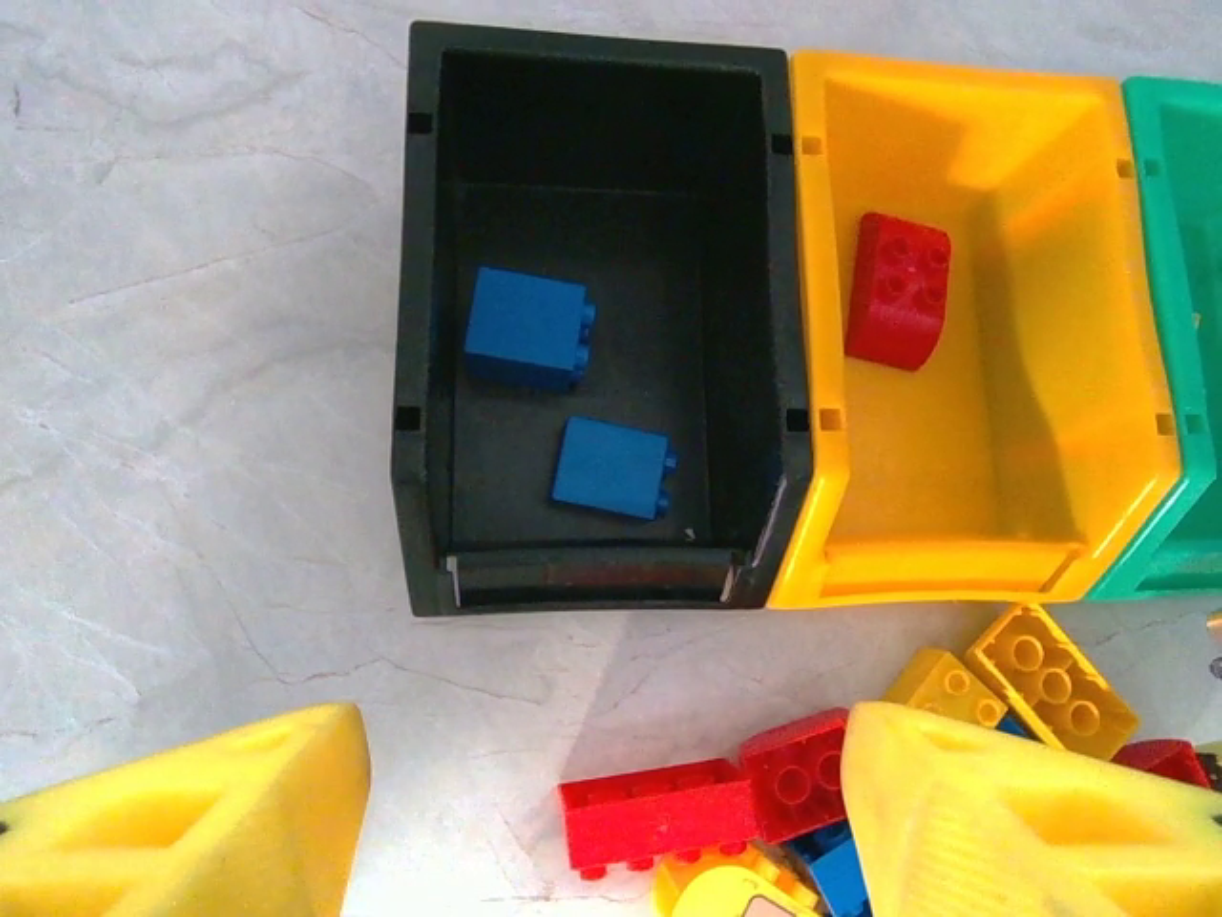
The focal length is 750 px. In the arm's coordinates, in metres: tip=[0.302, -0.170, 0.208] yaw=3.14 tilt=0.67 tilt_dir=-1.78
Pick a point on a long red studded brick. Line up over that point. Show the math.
Long red studded brick: at (659, 812)
Going straight down, the gripper lands at: (519, 658)
Gap right in the picture ~ 0.045 m
Gap up in the picture ~ -0.048 m
Picture right, in the arm's axes = (cos(yaw), sin(yaw)) = (cos(3.14), sin(3.14)) = (-1.000, 0.002)
Picture up, in the arm's axes = (-sin(yaw), cos(yaw)) = (-0.002, -1.000)
Move = gap right * picture right + gap up * picture up = 0.045 * (-1.000, 0.002) + (-0.048) * (-0.002, -1.000) = (-0.045, 0.048) m
New position = tip + move = (0.302, -0.170) + (-0.045, 0.048) = (0.257, -0.122) m
Length of the move = sqrt((-0.045)**2 + 0.048**2) = 0.066 m
Already lined up (within 0.02 m)? 0.066 >= 0.02, so no
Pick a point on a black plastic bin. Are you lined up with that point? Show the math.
Black plastic bin: at (424, 325)
Going straight down, the gripper lands at: (519, 658)
Gap right in the picture ~ -0.032 m
Gap up in the picture ~ 0.096 m
Picture right, in the arm's axes = (cos(yaw), sin(yaw)) = (cos(3.14), sin(3.14)) = (-1.000, 0.002)
Picture up, in the arm's axes = (-sin(yaw), cos(yaw)) = (-0.002, -1.000)
Move = gap right * picture right + gap up * picture up = -0.032 * (-1.000, 0.002) + 0.096 * (-0.002, -1.000) = (0.032, -0.096) m
New position = tip + move = (0.302, -0.170) + (0.032, -0.096) = (0.334, -0.266) m
Length of the move = sqrt(0.032**2 + (-0.096)**2) = 0.101 m
Lined up (within 0.02 m)? 0.101 >= 0.02, so no
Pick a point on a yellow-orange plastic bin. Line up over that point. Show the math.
Yellow-orange plastic bin: at (1070, 287)
Going straight down, the gripper lands at: (519, 658)
Gap right in the picture ~ 0.192 m
Gap up in the picture ~ 0.128 m
Picture right, in the arm's axes = (cos(yaw), sin(yaw)) = (cos(3.14), sin(3.14)) = (-1.000, 0.002)
Picture up, in the arm's axes = (-sin(yaw), cos(yaw)) = (-0.002, -1.000)
Move = gap right * picture right + gap up * picture up = 0.192 * (-1.000, 0.002) + 0.128 * (-0.002, -1.000) = (-0.192, -0.128) m
New position = tip + move = (0.302, -0.170) + (-0.192, -0.128) = (0.110, -0.298) m
Length of the move = sqrt((-0.192)**2 + (-0.128)**2) = 0.231 m
Already lined up (within 0.02 m)? 0.231 >= 0.02, so no
